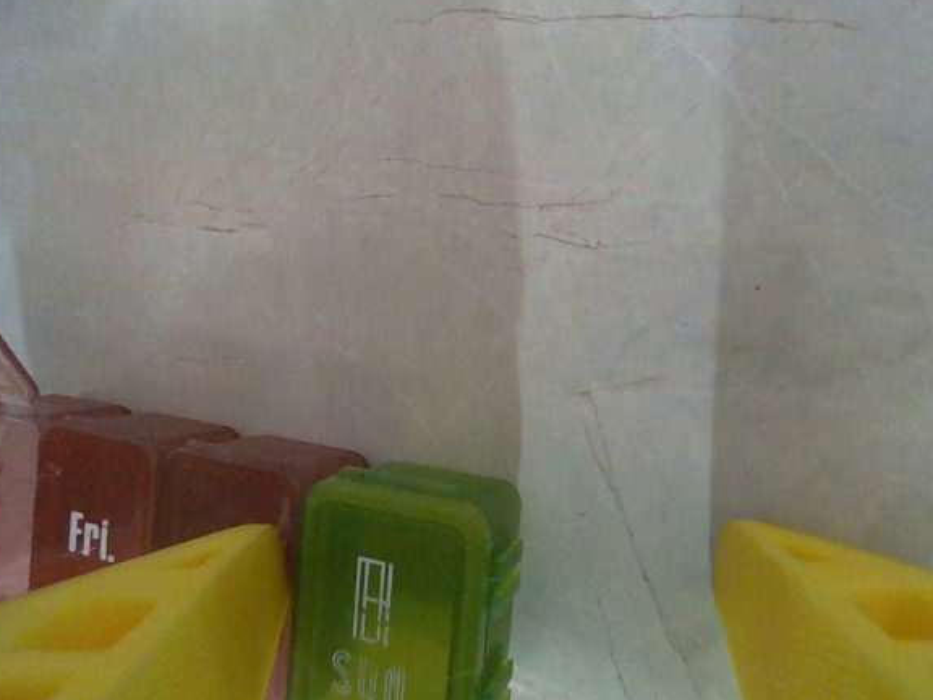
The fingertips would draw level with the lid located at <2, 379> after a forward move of 3 cm.
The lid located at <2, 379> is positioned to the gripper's left.
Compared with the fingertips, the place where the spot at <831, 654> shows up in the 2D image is lower.
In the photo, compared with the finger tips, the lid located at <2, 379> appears higher.
